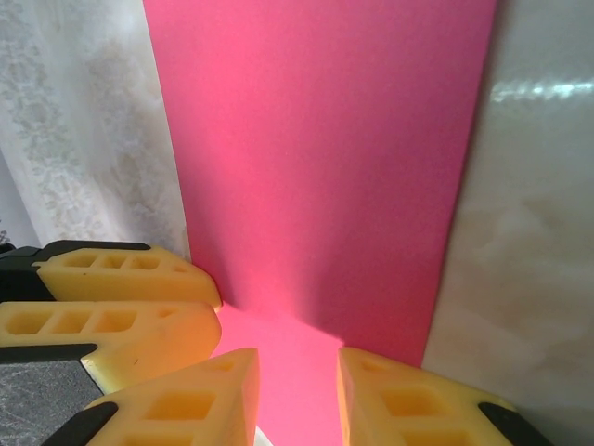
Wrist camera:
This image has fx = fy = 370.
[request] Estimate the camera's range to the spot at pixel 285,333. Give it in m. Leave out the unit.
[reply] 0.110
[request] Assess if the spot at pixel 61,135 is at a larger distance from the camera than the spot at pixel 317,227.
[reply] yes
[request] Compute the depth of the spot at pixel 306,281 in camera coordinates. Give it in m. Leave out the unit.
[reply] 0.093
